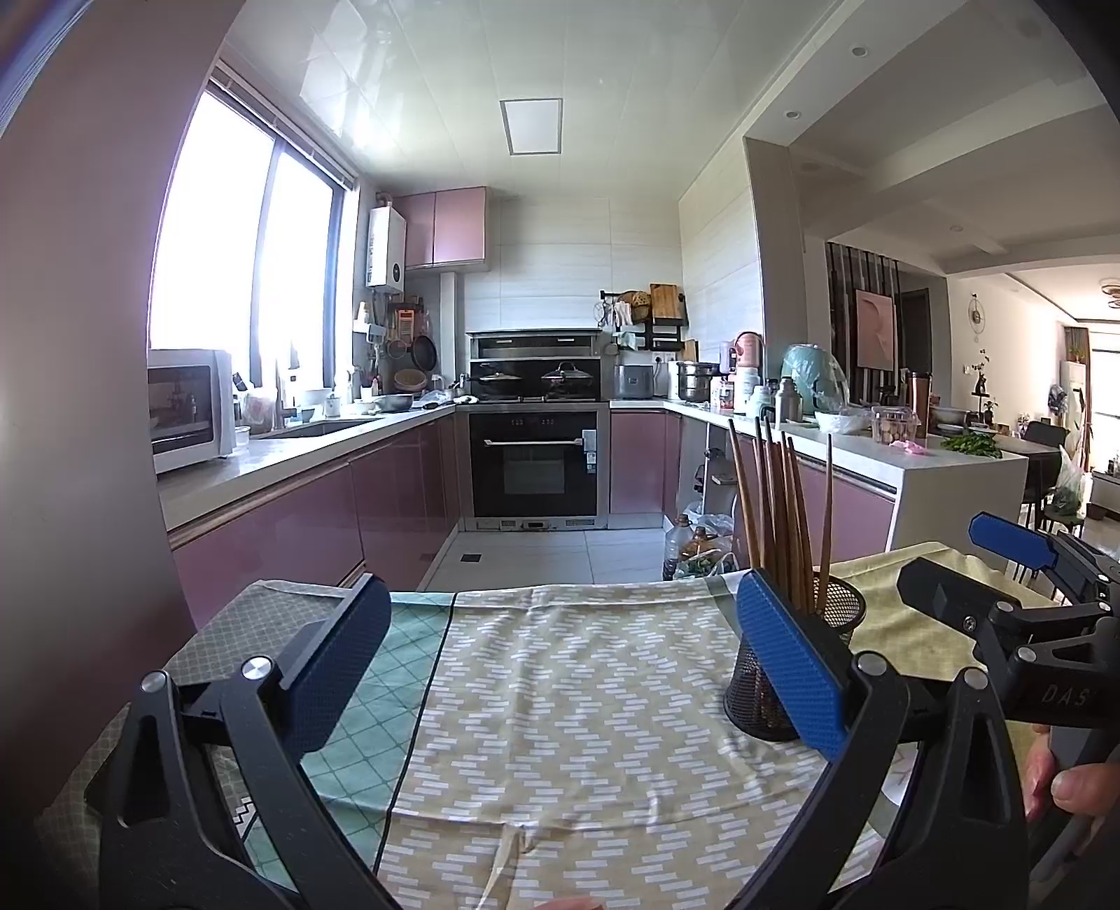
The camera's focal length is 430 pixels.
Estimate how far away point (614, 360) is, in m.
3.035
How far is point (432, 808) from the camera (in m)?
0.182
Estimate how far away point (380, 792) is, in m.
0.187
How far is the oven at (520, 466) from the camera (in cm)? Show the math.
Physical size ≈ 88.5 cm
Edge pixels: (463, 466), (607, 466)
Size in pixels = 607 - 463 = 144 px
Depth = focal length × physical size / size in pixels = 430 × 88.5 / 144 = 264.3 cm
